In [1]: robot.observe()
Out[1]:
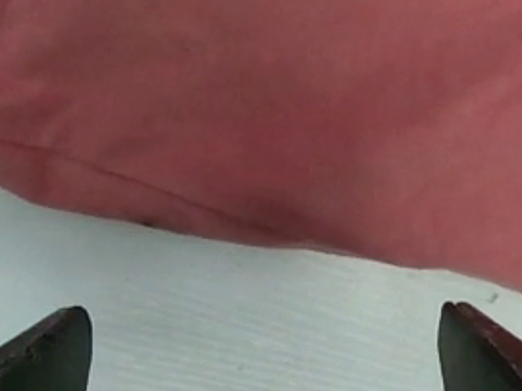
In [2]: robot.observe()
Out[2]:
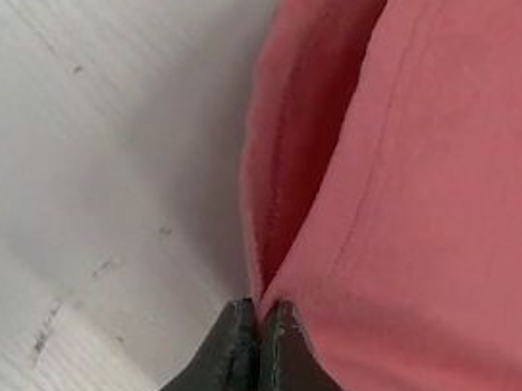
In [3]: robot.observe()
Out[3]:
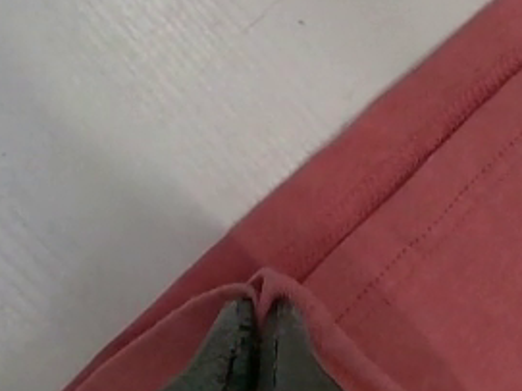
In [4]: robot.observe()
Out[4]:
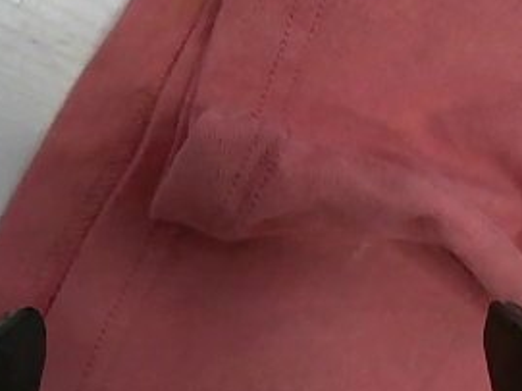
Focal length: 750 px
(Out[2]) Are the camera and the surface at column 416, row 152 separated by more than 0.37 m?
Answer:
No
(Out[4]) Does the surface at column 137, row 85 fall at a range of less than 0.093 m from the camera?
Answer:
No
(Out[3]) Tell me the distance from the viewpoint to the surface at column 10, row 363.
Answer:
0.199 m
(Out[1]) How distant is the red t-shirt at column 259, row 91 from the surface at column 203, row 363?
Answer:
0.075 m
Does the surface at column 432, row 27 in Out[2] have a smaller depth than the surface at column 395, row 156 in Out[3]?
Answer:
No
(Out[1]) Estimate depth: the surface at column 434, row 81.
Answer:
0.175 m
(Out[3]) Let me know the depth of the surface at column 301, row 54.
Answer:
0.201 m
